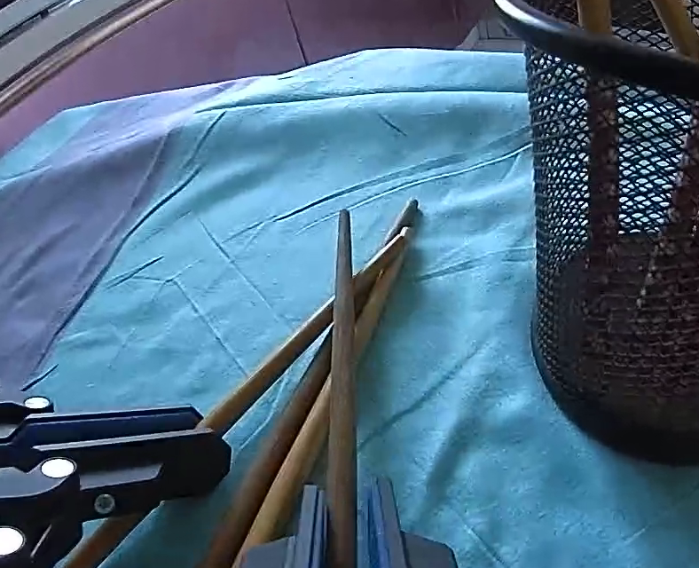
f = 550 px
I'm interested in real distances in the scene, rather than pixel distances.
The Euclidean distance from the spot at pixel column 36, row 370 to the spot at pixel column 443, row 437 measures 16 centimeters.
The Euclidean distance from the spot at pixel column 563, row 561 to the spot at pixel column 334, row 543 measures 5 centimeters.
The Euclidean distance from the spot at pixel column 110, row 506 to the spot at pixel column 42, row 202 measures 25 centimeters.
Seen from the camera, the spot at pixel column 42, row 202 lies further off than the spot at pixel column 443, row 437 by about 16 centimeters.
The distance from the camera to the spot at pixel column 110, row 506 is 10 centimeters.
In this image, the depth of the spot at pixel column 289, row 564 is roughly 8 centimeters.
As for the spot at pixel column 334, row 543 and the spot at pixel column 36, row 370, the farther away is the spot at pixel column 36, row 370.
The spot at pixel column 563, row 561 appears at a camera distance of 10 centimeters.
